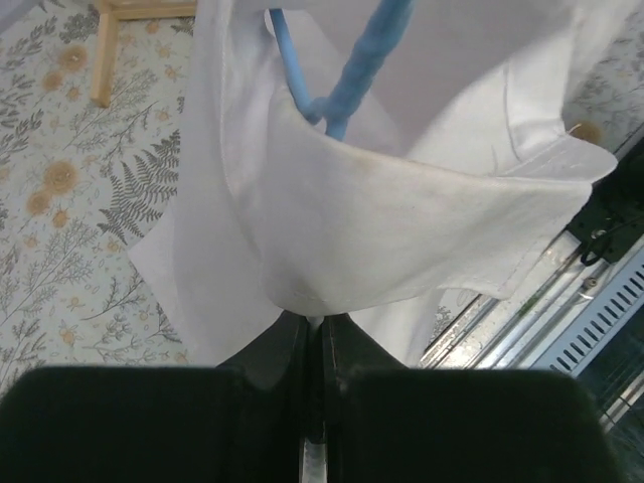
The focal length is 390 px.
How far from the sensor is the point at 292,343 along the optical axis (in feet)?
0.299

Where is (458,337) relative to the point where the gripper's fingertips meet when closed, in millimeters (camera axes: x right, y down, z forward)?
(152, 82, 282)

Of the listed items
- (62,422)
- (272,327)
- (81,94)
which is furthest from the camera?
(81,94)

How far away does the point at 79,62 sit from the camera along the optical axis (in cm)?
52.9

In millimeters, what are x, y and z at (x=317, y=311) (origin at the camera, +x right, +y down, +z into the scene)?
(-2, 17, 102)

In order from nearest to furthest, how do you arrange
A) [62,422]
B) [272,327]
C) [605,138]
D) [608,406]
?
[62,422]
[272,327]
[608,406]
[605,138]

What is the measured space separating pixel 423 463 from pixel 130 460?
2.2cm

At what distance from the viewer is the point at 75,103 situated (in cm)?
51.7

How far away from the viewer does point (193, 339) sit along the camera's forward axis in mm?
437

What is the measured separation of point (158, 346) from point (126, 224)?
15.5cm

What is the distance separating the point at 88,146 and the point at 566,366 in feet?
2.072

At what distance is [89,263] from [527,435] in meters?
0.538

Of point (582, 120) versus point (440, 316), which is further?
point (582, 120)

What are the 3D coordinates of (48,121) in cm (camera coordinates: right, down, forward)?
(-36.7, -16.8, 51.5)

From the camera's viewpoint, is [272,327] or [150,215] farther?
[150,215]

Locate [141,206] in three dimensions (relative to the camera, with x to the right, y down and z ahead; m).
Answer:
(-0.227, -0.050, 0.484)

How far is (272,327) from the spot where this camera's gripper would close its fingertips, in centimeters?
4.8

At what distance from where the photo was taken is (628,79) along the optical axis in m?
0.476

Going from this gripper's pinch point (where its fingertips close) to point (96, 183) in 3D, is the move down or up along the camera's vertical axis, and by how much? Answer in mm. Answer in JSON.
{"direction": "up", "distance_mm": 99}

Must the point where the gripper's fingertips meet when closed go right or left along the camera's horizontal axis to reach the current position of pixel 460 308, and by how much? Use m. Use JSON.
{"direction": "right", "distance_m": 0.156}

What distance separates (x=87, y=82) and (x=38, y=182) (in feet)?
0.491

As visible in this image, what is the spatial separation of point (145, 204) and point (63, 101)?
0.640ft

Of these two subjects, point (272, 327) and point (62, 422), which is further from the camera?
point (272, 327)

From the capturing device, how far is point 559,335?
425 millimetres

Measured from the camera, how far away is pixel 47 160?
0.504m

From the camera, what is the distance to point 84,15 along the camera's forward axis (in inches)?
21.37

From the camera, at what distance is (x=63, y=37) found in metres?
0.538
